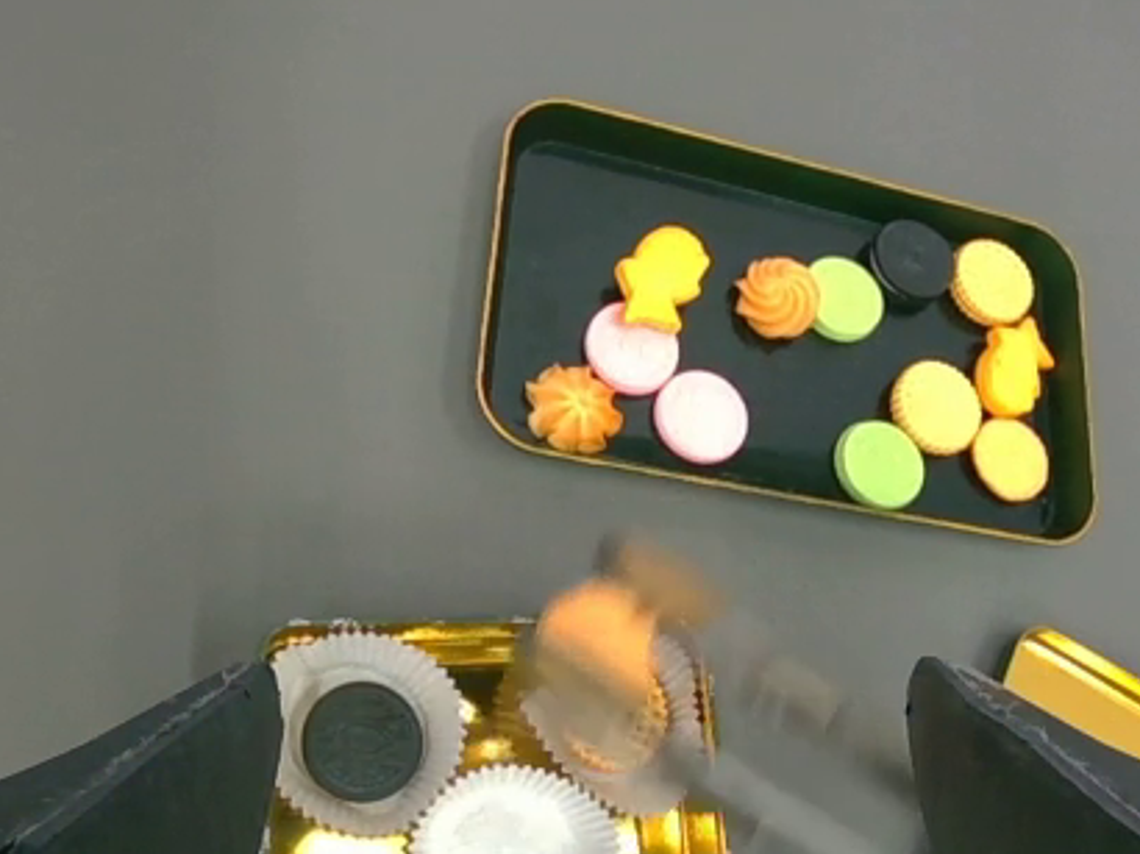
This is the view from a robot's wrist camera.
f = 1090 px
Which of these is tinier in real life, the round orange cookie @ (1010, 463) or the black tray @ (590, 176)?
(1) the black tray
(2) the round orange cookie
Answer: 2
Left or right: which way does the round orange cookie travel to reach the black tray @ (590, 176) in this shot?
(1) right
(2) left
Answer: 2
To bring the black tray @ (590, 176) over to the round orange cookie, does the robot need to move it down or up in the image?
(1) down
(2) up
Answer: 1
